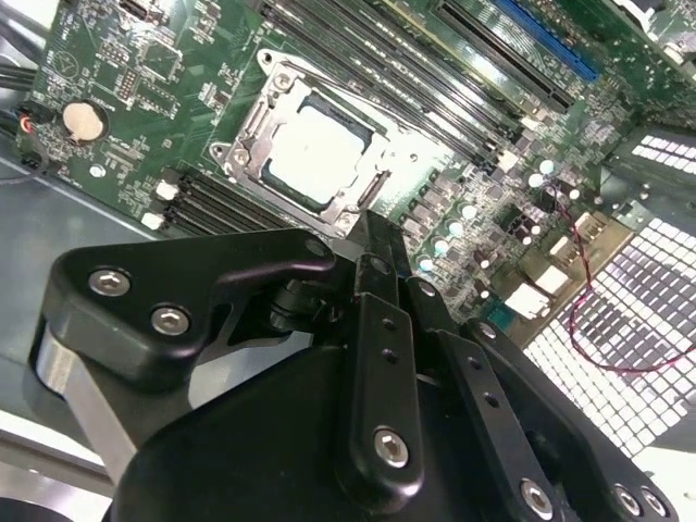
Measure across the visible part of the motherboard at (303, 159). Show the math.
True size ≈ 33.2 cm
Edges: (24, 159), (611, 159)
Size in pixels = 611 - 24 = 587 px
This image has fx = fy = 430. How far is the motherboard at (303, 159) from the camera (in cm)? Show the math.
Distance from the camera = focal length × true size / size in pixels = 430 × 33.2 / 587 = 24.3 cm
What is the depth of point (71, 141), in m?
0.237
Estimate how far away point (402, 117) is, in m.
0.236
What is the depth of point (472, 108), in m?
0.234
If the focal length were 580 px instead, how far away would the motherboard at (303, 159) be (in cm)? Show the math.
Distance from the camera = focal length × true size / size in pixels = 580 × 33.2 / 587 = 32.8 cm
